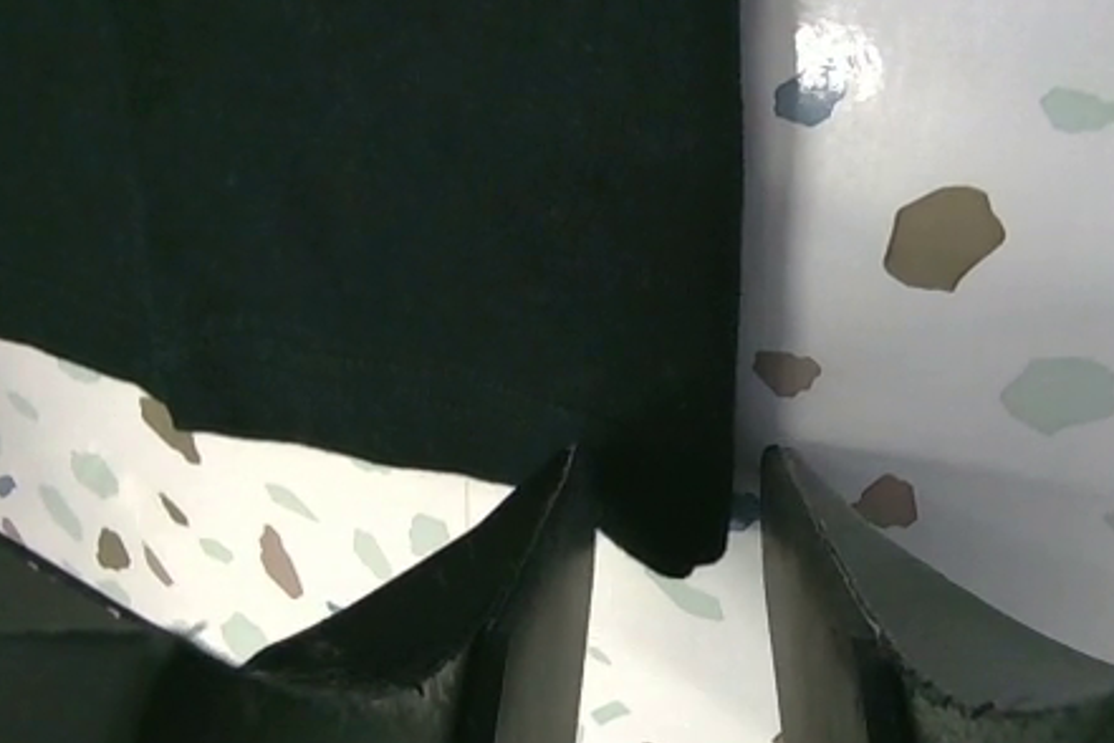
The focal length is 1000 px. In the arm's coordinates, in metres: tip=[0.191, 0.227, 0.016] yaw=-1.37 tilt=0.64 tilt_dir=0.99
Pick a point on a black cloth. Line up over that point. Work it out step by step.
Black cloth: at (296, 64)
Where the gripper would land: (684, 461)
Error right in the picture ≈ -0.069 m
Error up in the picture ≈ 0.055 m
Picture right, in the arm's axes = (cos(yaw), sin(yaw)) = (cos(-1.37), sin(-1.37)) = (0.199, -0.980)
Picture up, in the arm's axes = (-sin(yaw), cos(yaw)) = (0.980, 0.199)
Move = error right × picture right + error up × picture up = -0.069 × (0.199, -0.980) + 0.055 × (0.980, 0.199) = (0.040, 0.079) m
Goal = tip + move = (0.191, 0.227) + (0.040, 0.079) = (0.231, 0.306) m
Length of the move = √(0.040² + 0.079²) = 0.089 m
Already lined up (within 0.02 m)? 0.089 ≥ 0.02, so no
